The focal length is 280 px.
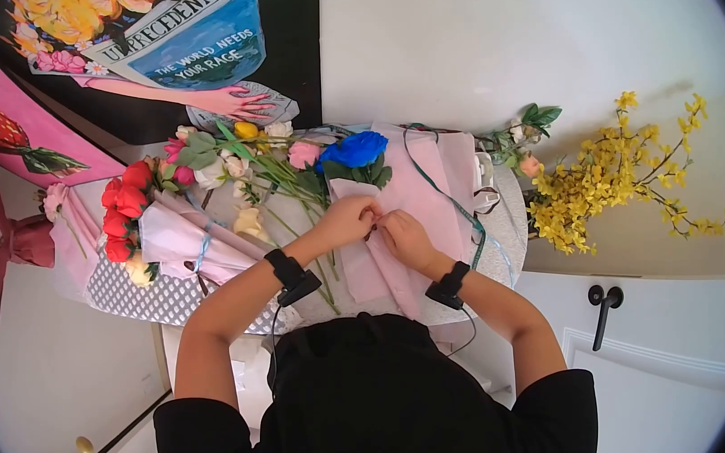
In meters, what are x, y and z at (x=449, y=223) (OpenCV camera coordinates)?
(0.168, -0.006, 0.513)

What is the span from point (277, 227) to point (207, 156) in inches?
7.32

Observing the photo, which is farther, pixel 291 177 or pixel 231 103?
pixel 291 177

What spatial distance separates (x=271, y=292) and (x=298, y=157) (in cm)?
23.8

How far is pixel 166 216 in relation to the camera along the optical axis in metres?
0.363

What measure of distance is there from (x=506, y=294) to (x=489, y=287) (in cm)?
2.9

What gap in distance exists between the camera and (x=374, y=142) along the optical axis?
430 millimetres

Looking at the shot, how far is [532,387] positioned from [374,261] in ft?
1.094

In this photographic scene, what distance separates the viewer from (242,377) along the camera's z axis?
714 millimetres

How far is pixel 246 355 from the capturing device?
746 millimetres

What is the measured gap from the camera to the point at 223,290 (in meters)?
0.319

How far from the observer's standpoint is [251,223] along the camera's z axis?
1.438 ft

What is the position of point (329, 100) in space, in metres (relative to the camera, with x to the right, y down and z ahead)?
(-0.053, -0.207, 0.418)

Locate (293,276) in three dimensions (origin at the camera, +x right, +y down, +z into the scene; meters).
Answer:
(-0.098, 0.072, 0.377)

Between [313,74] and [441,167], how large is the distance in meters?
0.301

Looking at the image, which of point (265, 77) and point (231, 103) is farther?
point (231, 103)

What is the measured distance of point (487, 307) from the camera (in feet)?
1.262

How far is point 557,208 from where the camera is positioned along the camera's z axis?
0.539 meters

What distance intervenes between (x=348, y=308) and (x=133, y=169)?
458 mm

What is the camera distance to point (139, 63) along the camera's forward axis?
0.217 m

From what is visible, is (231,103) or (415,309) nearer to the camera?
(231,103)

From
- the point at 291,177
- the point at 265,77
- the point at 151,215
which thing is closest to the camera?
the point at 265,77

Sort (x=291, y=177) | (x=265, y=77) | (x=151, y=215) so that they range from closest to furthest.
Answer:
(x=265, y=77), (x=151, y=215), (x=291, y=177)
